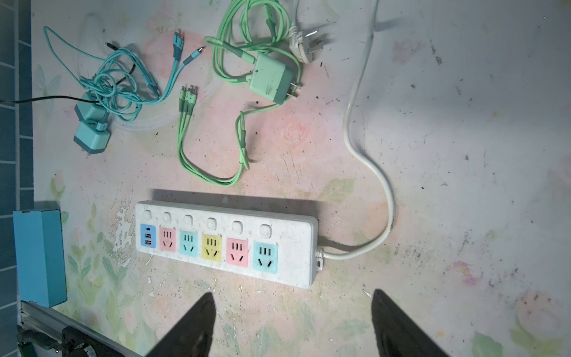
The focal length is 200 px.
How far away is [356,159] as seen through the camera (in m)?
0.246

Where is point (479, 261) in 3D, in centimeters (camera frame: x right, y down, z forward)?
(19.8, 7.2, 21.0)

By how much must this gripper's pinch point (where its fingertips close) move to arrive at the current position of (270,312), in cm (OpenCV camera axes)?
(-2.7, 12.0, 19.7)

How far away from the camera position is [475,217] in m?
0.209

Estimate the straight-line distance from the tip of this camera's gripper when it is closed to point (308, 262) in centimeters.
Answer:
14.9

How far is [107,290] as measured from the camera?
1.357ft

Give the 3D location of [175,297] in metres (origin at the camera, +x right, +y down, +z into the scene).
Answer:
(-0.201, 0.180, 0.351)

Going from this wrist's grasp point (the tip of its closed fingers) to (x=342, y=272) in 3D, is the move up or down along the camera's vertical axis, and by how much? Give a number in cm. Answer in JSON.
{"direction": "down", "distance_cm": 5.1}

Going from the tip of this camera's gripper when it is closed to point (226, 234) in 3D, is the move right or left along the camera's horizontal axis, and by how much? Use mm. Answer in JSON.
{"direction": "left", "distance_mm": 86}

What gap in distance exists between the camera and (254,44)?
27.1 cm

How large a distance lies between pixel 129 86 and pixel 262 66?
30.2 centimetres

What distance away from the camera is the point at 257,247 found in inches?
10.21

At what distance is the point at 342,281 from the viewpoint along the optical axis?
0.842 ft

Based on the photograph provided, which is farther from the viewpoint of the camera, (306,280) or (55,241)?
(55,241)

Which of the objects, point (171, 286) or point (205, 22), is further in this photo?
point (171, 286)

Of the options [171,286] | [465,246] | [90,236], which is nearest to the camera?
[465,246]

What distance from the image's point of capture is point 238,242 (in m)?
0.269

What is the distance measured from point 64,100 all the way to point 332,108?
22.99 inches

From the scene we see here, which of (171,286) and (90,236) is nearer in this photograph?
(171,286)

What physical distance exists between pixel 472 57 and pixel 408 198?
148 millimetres

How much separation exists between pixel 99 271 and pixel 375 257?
1.770 ft

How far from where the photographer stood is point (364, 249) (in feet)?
0.788

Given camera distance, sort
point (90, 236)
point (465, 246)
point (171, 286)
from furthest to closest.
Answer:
point (90, 236) → point (171, 286) → point (465, 246)

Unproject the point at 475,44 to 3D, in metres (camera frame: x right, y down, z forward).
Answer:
(0.188, -0.136, 0.204)

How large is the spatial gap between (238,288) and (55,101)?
569 mm

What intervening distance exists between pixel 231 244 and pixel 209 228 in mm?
39

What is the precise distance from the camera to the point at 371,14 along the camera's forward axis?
9.21 inches
